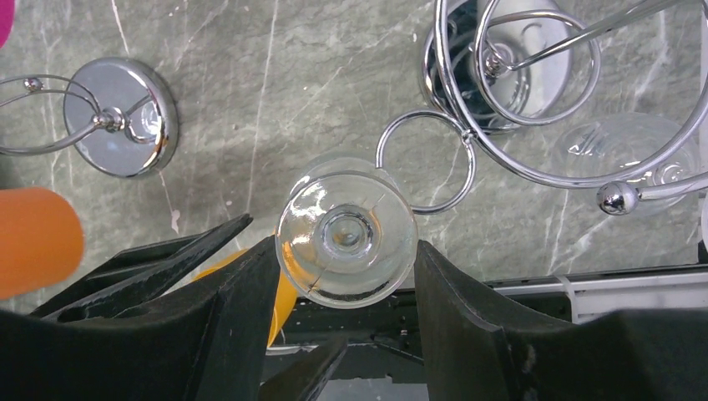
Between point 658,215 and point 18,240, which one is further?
point 658,215

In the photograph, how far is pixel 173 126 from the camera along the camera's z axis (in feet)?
1.434

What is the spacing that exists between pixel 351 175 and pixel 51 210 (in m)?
0.279

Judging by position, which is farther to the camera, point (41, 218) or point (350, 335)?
point (350, 335)

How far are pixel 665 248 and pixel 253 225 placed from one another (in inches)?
18.40

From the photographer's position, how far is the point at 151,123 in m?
0.430

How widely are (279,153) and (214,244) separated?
0.888 ft

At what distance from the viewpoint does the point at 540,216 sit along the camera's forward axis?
39.6cm

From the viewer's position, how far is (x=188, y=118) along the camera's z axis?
0.439 metres

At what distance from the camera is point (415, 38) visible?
0.376m

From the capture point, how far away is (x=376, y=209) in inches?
5.55

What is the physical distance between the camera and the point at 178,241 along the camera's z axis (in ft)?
0.621

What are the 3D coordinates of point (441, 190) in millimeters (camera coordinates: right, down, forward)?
(91, -10, 407)

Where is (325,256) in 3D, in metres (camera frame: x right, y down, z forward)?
(-0.014, 0.023, 0.144)

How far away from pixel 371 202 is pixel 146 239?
0.459m

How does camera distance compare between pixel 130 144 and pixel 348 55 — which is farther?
pixel 130 144

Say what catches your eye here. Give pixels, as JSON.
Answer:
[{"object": "small empty rack ring", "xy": [426, 163]}, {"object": "wine glass rack", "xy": [501, 75]}]

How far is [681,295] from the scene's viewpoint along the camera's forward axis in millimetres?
391
